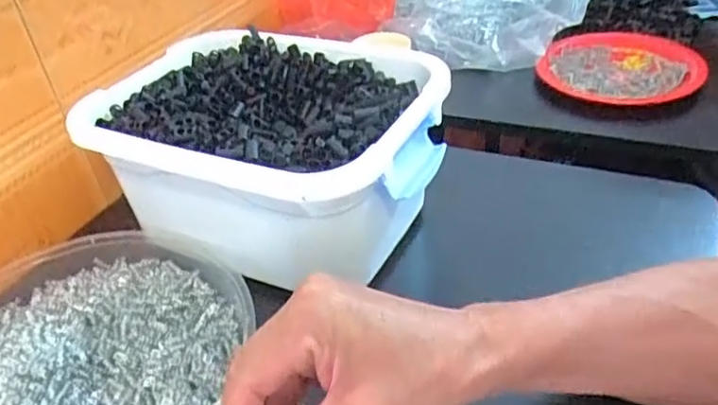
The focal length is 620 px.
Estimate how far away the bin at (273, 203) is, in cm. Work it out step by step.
Edges: (65, 119), (440, 165)
Physical size: about 29.1 cm
Apparent size = sqrt((440 - 65)^2 + (165 - 119)^2) = 378 px
Depth = focal length * physical size / apparent size = 620 * 29.1 / 378 = 47.7 cm
